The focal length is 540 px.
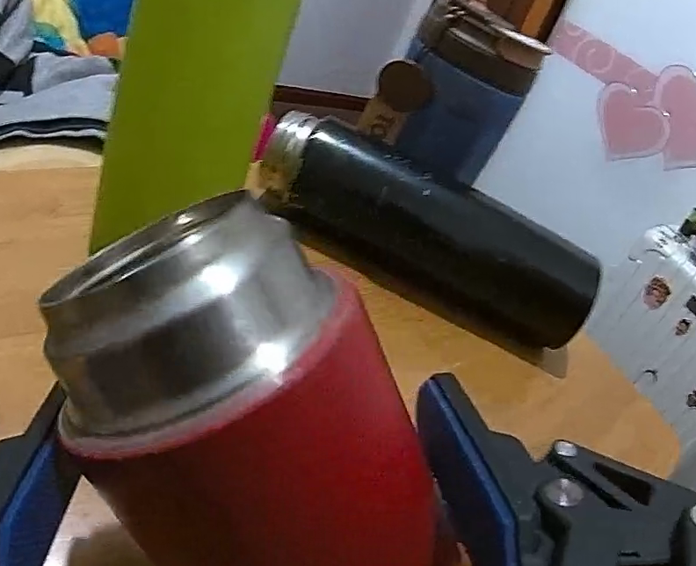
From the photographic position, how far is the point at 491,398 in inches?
10.77

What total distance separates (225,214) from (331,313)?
0.078ft

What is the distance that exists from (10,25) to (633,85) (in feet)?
4.664

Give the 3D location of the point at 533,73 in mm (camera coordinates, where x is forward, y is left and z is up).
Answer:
(304, -119, 126)

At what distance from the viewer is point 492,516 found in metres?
0.081

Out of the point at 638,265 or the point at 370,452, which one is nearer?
the point at 370,452

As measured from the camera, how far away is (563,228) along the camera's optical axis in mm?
1461

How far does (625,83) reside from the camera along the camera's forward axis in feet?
4.152

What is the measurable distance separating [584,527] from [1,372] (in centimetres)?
18.8

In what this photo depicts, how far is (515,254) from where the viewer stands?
29.3cm

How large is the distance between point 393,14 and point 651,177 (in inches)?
65.75

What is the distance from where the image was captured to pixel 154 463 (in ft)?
0.248

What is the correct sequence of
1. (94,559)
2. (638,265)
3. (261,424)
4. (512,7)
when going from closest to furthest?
(261,424) < (94,559) < (638,265) < (512,7)

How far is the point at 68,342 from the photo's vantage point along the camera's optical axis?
7.8 cm

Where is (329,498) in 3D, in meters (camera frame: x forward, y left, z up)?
(0.085, 0.002, -0.036)

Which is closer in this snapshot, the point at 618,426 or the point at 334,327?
the point at 334,327

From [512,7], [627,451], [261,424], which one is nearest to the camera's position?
[261,424]

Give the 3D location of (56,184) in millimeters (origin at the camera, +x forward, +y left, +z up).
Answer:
(262, 159, 54)

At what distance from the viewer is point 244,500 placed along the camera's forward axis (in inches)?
3.12

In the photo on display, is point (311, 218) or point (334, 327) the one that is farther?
point (311, 218)

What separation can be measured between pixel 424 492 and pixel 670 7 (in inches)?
60.34

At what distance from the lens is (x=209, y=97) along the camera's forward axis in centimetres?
18.3

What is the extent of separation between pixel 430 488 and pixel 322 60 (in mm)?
2511
